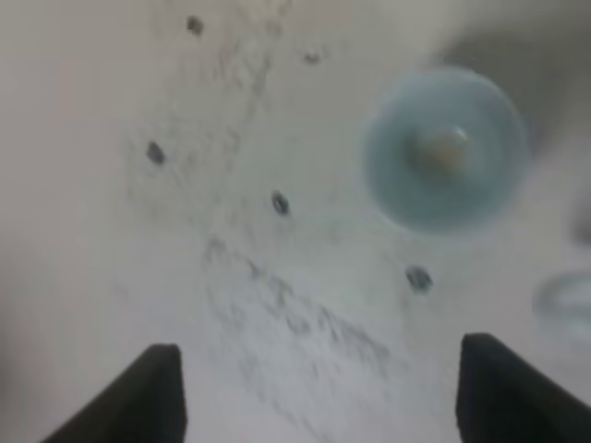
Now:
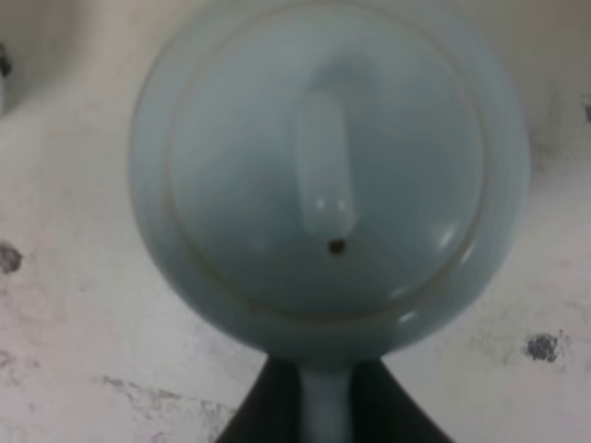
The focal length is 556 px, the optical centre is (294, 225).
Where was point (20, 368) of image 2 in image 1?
[391, 358]
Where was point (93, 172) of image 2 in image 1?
[516, 239]
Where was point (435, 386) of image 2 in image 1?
out of view
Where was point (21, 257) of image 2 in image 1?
[431, 280]
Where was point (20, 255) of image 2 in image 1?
[431, 279]
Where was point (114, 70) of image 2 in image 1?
[567, 176]
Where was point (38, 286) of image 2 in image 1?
[433, 305]
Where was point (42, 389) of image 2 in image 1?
[401, 379]
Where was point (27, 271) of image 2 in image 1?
[430, 292]
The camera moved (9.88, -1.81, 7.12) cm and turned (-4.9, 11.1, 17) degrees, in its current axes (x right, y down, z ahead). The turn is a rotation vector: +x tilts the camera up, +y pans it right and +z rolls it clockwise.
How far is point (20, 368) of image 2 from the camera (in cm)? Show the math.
Same point in image 1: (391, 358)
Lens distortion: small
With the camera's turn undone = (391, 358) rotated by (4.9, -11.1, -17) degrees = (310, 290)
Disparity in x = 310 - 20 = 290 px
Pixels from centre = 310 - 294 = 16 px
Depth = (focal length * move right - pixels from centre * move ahead) / disparity = (556 * 9.88 - 16 * 7.12) / 290 = (5493.28 - 113.92) / 290 = 5379.36 / 290 = 18.5 cm
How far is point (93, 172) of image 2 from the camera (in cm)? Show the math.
Same point in image 1: (516, 239)
Lens distortion: small
With the camera's turn undone = (516, 239) rotated by (4.9, -11.1, -17) degrees = (389, 145)
Disparity in x = 389 - 93 = 296 px
Pixels from centre = 389 - 294 = 95 px
Depth = (focal length * move right - pixels from centre * move ahead) / disparity = (556 * 9.88 - 95 * 7.12) / 296 = (5493.28 - 676.4) / 296 = 4816.88 / 296 = 16.3 cm
